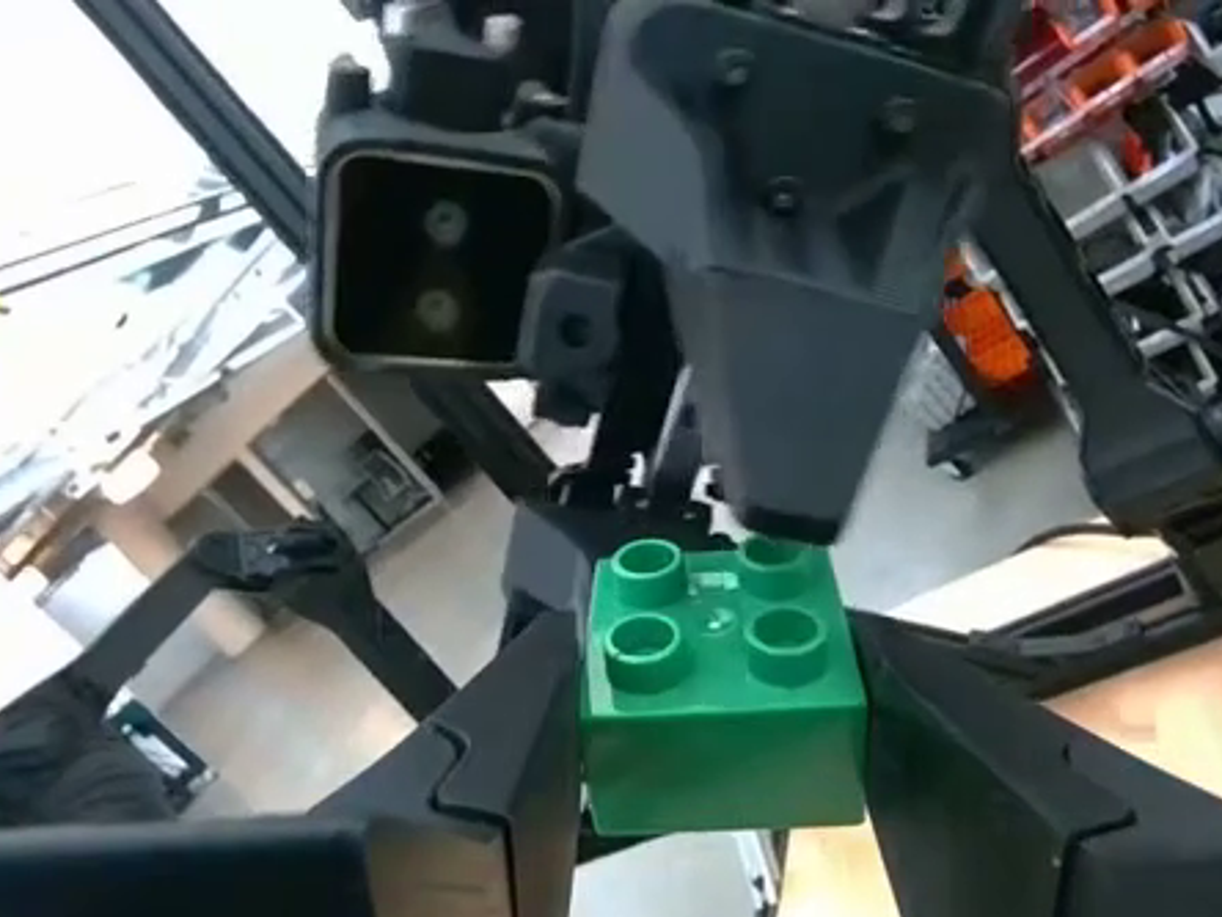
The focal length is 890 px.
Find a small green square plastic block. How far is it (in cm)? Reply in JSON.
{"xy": [725, 703], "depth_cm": 9.5}
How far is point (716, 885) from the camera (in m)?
0.702
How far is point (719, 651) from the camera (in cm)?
10.2
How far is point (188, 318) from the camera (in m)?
3.890
